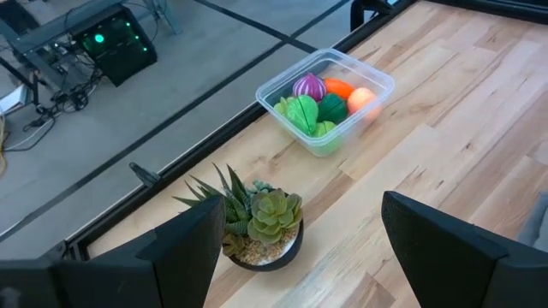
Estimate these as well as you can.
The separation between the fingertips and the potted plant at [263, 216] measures 212mm.
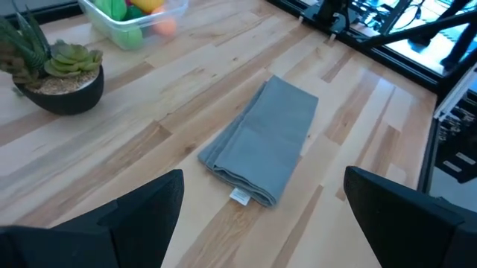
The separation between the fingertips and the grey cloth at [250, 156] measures 243mm.
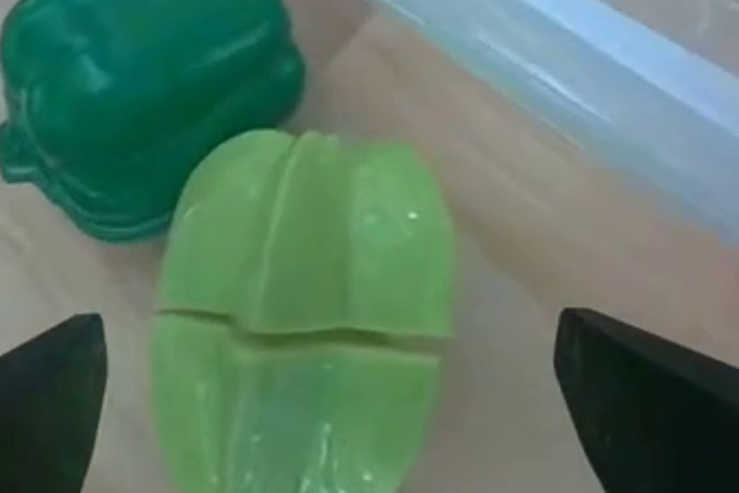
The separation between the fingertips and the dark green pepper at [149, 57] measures 56mm.
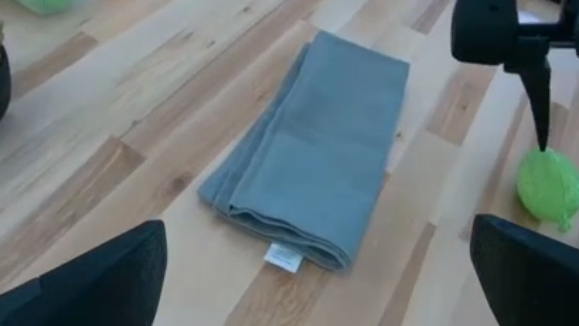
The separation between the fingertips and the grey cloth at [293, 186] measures 251mm.
